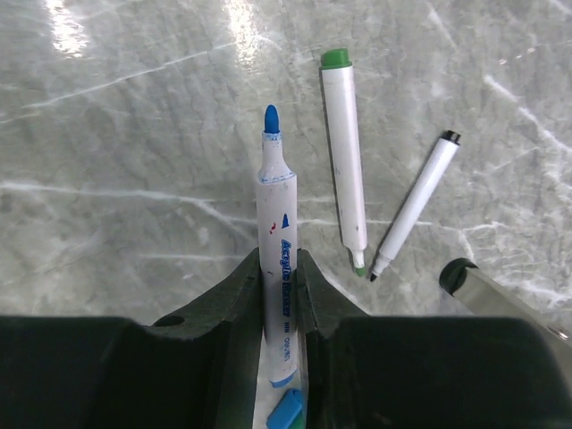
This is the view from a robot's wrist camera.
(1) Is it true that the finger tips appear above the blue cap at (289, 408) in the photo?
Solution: Yes.
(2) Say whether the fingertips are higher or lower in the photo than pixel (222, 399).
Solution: Higher.
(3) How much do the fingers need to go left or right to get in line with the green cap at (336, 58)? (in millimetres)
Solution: Right 23 millimetres.
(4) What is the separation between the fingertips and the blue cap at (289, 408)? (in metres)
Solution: Roughly 0.120 metres.
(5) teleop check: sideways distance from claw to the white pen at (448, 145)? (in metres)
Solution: Right 0.081 metres.
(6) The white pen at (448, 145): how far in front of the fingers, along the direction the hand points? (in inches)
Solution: Roughly 2.1 inches.
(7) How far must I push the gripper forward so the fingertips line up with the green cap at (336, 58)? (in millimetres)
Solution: Roughly 59 millimetres.
